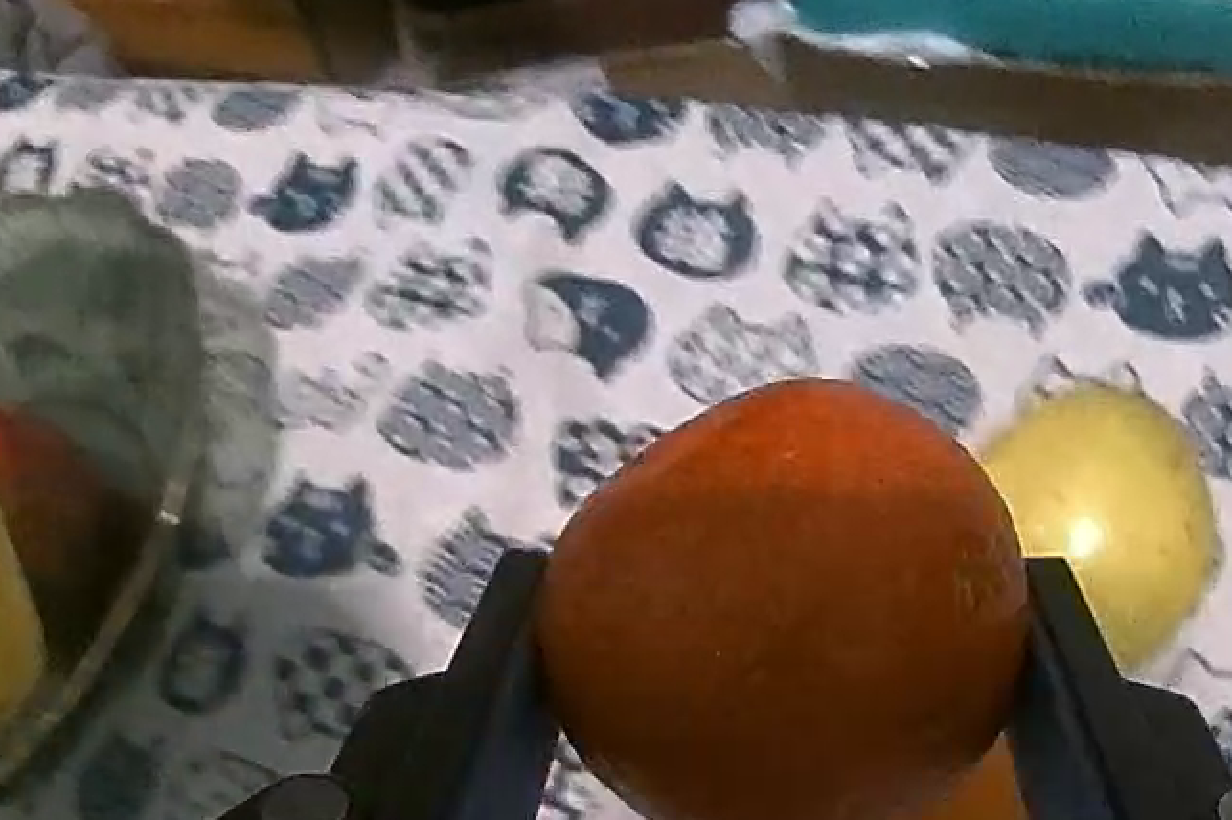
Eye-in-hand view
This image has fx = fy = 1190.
Measure the straight-line distance from the yellow-green fruit at x=1100, y=476 to the orange at x=782, y=623.
Around 7.4 inches.
Identify whichever of the yellow-green fruit at x=1100, y=476 and the orange at x=782, y=623 lies farther from the camera.
The yellow-green fruit.
Can you estimate how wide the orange at x=782, y=623 actually is?
Around 1.7 inches.
